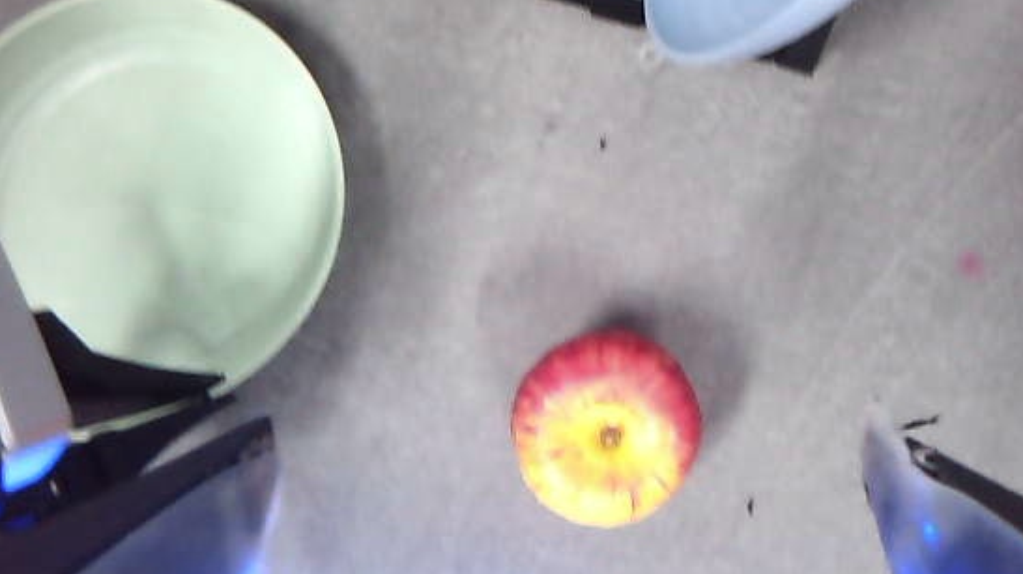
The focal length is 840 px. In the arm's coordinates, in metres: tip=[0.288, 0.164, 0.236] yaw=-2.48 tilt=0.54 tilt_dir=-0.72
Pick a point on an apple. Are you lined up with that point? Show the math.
Apple: at (608, 414)
Where the gripper would land: (625, 428)
Gap right in the image ≈ -0.006 m
Gap up in the image ≈ 0.005 m
Image right, in the arm's axes = (cos(yaw), sin(yaw)) = (cos(-2.48), sin(-2.48)) = (-0.789, -0.614)
Image up, in the arm's axes = (-sin(yaw), cos(yaw)) = (0.614, -0.789)
Move = gap right * image right + gap up * image up = -0.006 * (-0.789, -0.614) + 0.005 * (0.614, -0.789) = (0.008, 0.000) m
New position = tip + move = (0.288, 0.164) + (0.008, 0.000) = (0.296, 0.164) m
Distance to move = sqrt(0.008^2 + 0.000^2) = 0.008 m
Lined up (within 0.02 m)? 0.008 < 0.02, so yes
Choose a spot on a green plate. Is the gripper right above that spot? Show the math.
Green plate: at (159, 174)
Where the gripper would land: (625, 428)
Gap right in the image ≈ -0.215 m
Gap up in the image ≈ 0.111 m
Image right, in the arm's axes = (cos(yaw), sin(yaw)) = (cos(-2.48), sin(-2.48)) = (-0.789, -0.614)
Image up, in the arm's axes = (-sin(yaw), cos(yaw)) = (0.614, -0.789)
Move = gap right * image right + gap up * image up = -0.215 * (-0.789, -0.614) + 0.111 * (0.614, -0.789) = (0.238, 0.044) m
New position = tip + move = (0.288, 0.164) + (0.238, 0.044) = (0.526, 0.208) m
Distance to move = sqrt(0.238^2 + 0.044^2) = 0.242 m
Lined up (within 0.02 m)? 0.242 >= 0.02, so no
